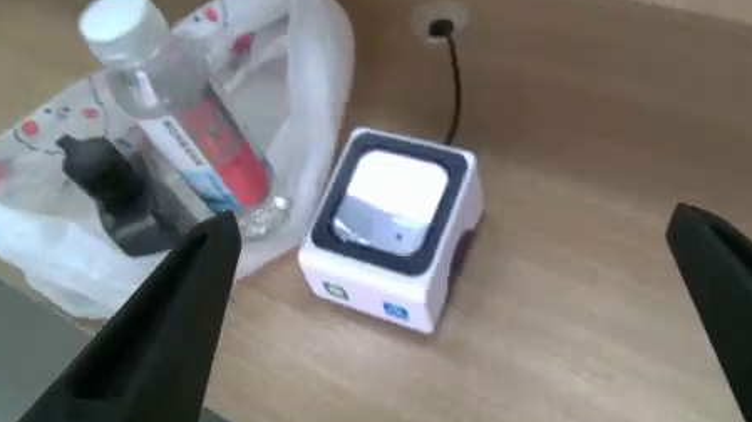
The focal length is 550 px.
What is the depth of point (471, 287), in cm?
39.5
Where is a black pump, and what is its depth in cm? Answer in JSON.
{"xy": [118, 198], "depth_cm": 34.1}
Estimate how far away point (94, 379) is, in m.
0.079
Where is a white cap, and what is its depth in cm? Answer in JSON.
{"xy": [123, 24], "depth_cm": 27.7}
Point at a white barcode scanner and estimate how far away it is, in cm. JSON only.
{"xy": [384, 221], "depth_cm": 36.0}
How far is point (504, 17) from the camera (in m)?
0.536
